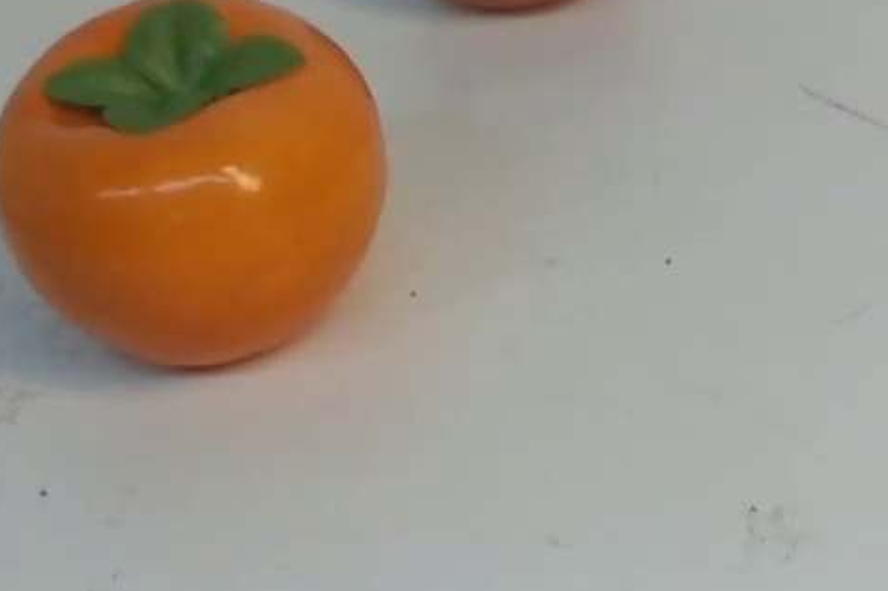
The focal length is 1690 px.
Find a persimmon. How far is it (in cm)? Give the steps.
Location: (184, 148)
Opposite edges: (23, 77), (355, 267)
Size in pixels = sqrt((355 - 23)^2 + (267 - 77)^2) = 383 px
Actual size ≈ 8.1 cm
Depth = focal length * actual size / size in pixels = 1690 * 8.1 / 383 = 35.7 cm
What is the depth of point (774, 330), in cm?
36.3
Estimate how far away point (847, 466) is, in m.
0.330
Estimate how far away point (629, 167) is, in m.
0.416
